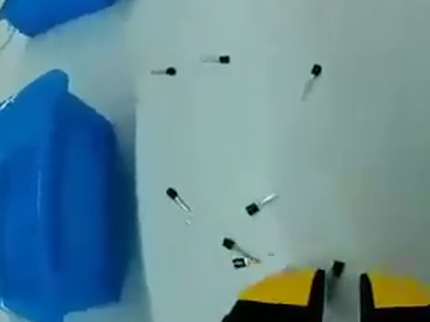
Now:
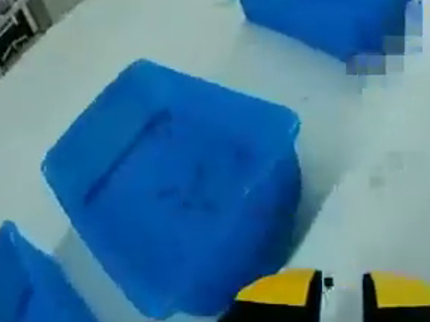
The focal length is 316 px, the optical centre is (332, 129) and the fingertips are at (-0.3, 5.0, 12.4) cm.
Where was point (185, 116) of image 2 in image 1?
[12, 149]
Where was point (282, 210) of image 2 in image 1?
[104, 156]
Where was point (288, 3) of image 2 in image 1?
out of view
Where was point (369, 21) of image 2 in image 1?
out of view
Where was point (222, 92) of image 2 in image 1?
[15, 102]
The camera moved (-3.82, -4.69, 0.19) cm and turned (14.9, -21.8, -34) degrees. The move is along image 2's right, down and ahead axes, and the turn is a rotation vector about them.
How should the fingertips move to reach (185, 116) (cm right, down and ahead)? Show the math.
In image 1: (12, 149)
Lens distortion: too large to triangulate
Depth by eye ≈ 22.7 cm
Right of the camera ≈ -11.5 cm
Down from the camera ≈ -1.1 cm
From the fingertips = (right, down, depth) - fingertips = (-11.5, -1.1, 22.7) - (-0.3, 5.0, 12.4) = (-11.2, -6.1, 10.3) cm
Would closing now pinch that exact spot? no
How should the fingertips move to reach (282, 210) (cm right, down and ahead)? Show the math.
In image 1: (104, 156)
Lens distortion: too large to triangulate
Depth by eye ≈ 17.4 cm
Right of the camera ≈ -2.9 cm
Down from the camera ≈ 4.6 cm
From the fingertips = (right, down, depth) - fingertips = (-2.9, 4.6, 17.4) - (-0.3, 5.0, 12.4) = (-2.6, -0.4, 5.0) cm
Would closing now pinch that exact spot? no
